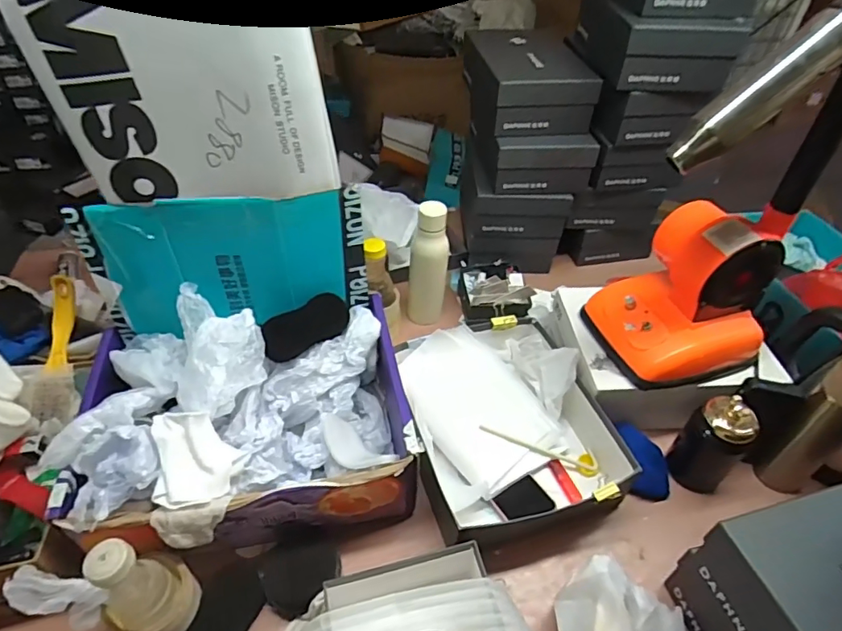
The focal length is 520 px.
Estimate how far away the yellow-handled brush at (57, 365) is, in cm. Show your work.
Edges: (69, 276), (50, 419)
Physical size across the view ≈ 20.4 cm
Size in the image = √((69 - 50)² + (419 - 276)²) = 144 px
Distance = focal length × physical size / size in the image = 520 × 20.4 / 144 = 73.7 cm
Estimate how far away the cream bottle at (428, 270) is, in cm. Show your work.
Edges: (433, 200), (424, 326)
Physical size across the view ≈ 22.2 cm
Size in the image = √((433 - 424)² + (326 - 200)²) = 126 px
Distance = focal length × physical size / size in the image = 520 × 22.2 / 126 = 91.6 cm
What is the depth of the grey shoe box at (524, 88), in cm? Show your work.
Edges: (466, 80), (602, 80)
Physical size across the view ≈ 25.7 cm
Size in the image = 602 - 466 = 136 px
Distance = focal length × physical size / size in the image = 520 × 25.7 / 136 = 98.3 cm
